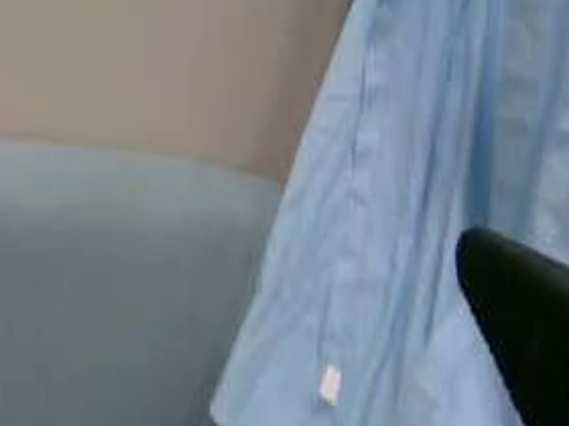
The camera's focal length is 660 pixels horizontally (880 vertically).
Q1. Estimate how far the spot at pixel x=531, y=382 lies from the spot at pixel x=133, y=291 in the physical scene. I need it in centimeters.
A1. about 61.4 cm

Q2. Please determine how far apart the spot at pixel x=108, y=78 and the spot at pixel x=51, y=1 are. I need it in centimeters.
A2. about 9.6 cm

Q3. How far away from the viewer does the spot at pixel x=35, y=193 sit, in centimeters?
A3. about 61.6 cm

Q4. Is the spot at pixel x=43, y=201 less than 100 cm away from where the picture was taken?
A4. yes

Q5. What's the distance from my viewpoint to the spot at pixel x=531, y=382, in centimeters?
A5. about 11.6 cm

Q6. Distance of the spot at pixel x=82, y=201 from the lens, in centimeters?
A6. about 64.8 cm

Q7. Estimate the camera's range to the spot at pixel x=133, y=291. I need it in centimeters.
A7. about 69.4 cm

